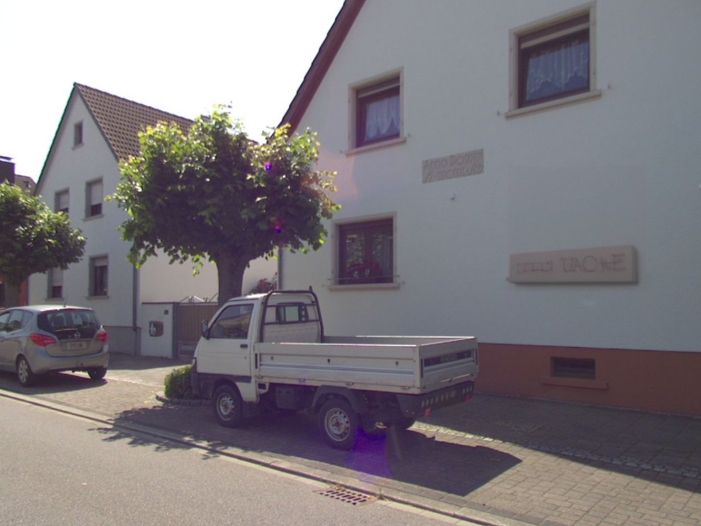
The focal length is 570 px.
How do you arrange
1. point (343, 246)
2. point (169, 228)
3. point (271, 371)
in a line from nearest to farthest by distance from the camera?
1. point (271, 371)
2. point (169, 228)
3. point (343, 246)

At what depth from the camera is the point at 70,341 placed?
1081cm

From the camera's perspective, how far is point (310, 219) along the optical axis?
9.33 m

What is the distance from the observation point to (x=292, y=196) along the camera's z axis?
9.13 m

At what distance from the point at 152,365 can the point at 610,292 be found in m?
10.9

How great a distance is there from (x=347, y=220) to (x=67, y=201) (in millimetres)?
13563

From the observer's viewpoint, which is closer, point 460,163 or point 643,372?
point 643,372

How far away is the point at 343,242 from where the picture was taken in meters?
12.7

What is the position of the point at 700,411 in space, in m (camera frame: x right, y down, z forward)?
(4.84, 2.02, 8.48)

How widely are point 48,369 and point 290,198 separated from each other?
5.87m

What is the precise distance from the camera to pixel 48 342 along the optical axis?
10.5 meters

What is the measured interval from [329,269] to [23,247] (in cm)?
845

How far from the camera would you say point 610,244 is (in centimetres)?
979

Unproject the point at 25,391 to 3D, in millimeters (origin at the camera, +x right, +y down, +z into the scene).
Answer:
(-6244, 2389, 10190)

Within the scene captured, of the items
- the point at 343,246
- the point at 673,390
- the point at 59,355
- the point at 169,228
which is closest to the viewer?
the point at 673,390

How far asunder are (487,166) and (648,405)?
14.9 feet

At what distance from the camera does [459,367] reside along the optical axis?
20.6 ft

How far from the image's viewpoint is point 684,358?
864cm

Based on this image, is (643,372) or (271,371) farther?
(643,372)

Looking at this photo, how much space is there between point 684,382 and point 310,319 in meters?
5.40

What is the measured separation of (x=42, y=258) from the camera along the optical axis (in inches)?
577

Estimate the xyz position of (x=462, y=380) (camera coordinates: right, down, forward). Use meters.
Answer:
(1.22, 1.27, 6.42)

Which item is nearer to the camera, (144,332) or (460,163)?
(460,163)
